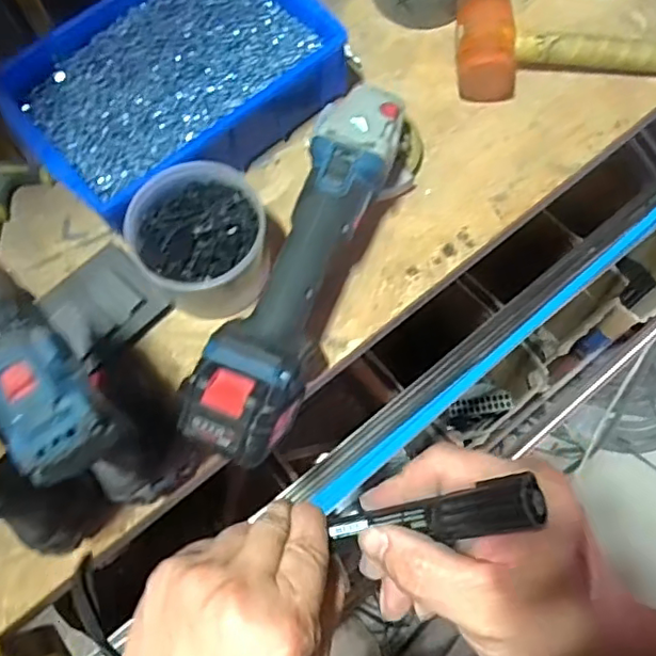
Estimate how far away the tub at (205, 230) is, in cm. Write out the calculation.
Endpoints: (197, 160), (197, 318)
Actual size ≈ 14.3 cm
Size in pixels = 318 - 160 = 158 px
Focal length ≈ 610 px
Depth = focal length · actual size / size in pixels = 610 · 14.3 / 158 = 55.2 cm
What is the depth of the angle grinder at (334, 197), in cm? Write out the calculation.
Endpoints: (390, 94), (215, 451)
Actual size ≈ 34.4 cm
Size in pixels = √((390 - 215)² + (451 - 94)²) = 398 px
Depth = focal length · actual size / size in pixels = 610 · 34.4 / 398 = 52.7 cm
